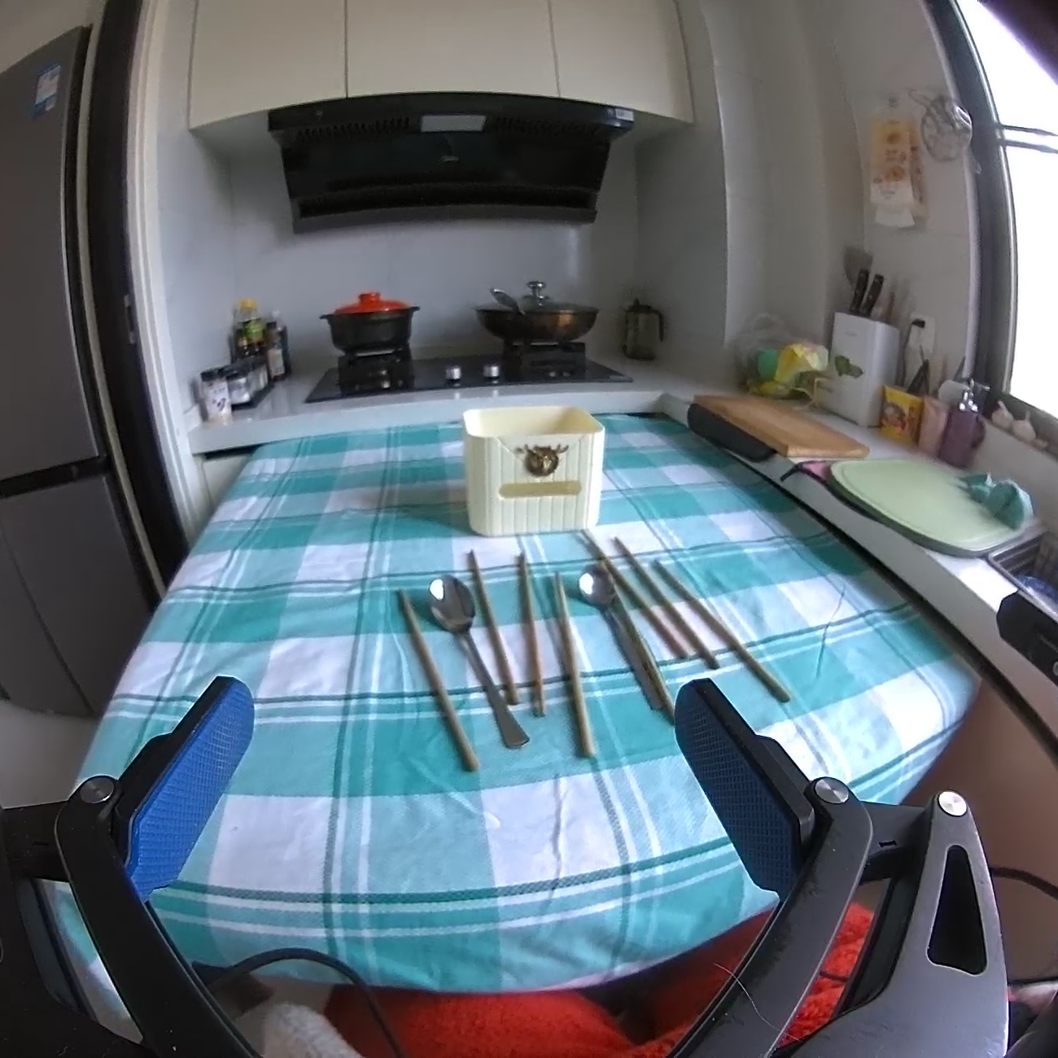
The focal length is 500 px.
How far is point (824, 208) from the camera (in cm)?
75.1
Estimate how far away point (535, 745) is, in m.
0.335
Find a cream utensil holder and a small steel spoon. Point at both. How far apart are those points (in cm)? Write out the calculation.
Cream utensil holder: pixel (531, 461), depth ≈ 55.8 cm
Small steel spoon: pixel (598, 592), depth ≈ 47.9 cm
Offset in the image plane ≈ 15.1 cm
Depth offset = 55.8 - 47.9 = 7.9 cm
Total distance = √(offset in the image plane² + depth offset²) = √(15.1² + 7.9²) = 17.0 cm
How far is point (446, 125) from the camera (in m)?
0.948
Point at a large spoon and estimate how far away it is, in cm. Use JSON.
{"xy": [449, 596], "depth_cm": 47.0}
